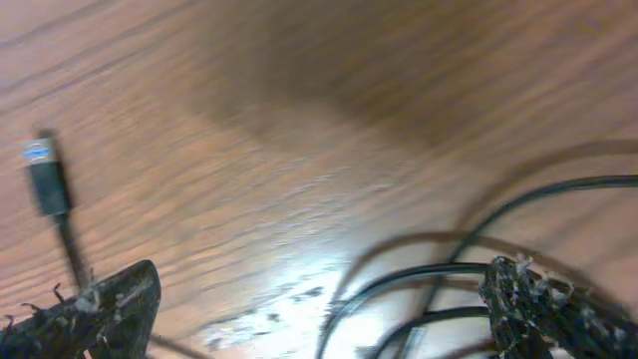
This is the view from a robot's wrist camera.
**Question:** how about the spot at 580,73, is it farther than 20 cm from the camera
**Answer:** no

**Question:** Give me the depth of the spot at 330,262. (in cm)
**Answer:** 16.1 cm

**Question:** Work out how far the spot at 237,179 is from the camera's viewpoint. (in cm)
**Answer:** 16.2 cm

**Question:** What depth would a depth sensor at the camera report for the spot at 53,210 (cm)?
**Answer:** 17.6 cm

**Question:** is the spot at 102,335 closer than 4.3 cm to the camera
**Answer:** no

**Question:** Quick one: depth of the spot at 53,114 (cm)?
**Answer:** 17.2 cm

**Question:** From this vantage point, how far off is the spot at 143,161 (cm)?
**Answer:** 16.9 cm

